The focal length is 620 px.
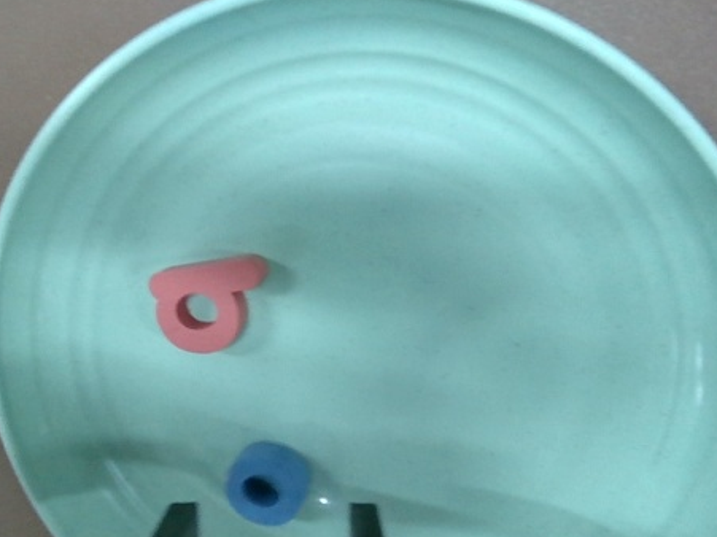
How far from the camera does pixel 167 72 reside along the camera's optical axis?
144 millimetres

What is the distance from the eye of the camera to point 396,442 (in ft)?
0.58

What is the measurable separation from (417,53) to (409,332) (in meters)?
0.07

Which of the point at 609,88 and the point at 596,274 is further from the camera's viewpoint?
the point at 596,274

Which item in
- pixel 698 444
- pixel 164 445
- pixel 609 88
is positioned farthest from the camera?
pixel 164 445

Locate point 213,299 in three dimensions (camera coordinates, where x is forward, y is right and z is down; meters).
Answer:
(0.166, -0.040, 0.009)

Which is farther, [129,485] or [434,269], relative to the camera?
[129,485]

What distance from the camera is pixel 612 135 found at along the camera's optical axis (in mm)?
143

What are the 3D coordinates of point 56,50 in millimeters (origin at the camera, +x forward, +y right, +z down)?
(163, -81, -59)

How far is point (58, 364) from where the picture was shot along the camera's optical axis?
0.17 metres

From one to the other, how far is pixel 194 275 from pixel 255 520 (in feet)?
0.25

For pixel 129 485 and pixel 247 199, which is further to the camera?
pixel 129 485

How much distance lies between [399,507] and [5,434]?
4.56 inches

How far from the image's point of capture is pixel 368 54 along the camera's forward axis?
0.15 m

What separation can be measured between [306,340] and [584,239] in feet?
0.25

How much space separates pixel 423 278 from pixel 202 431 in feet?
0.27

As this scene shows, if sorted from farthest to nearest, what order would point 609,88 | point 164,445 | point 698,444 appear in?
1. point 164,445
2. point 698,444
3. point 609,88

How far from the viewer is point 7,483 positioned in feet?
0.66

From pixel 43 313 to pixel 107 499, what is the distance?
0.06m

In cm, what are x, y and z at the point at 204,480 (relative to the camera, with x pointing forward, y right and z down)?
(18.5, -4.8, 6.6)

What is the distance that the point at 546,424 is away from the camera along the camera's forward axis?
0.17m

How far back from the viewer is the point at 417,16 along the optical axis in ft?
0.45

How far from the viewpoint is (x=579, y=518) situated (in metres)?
0.17
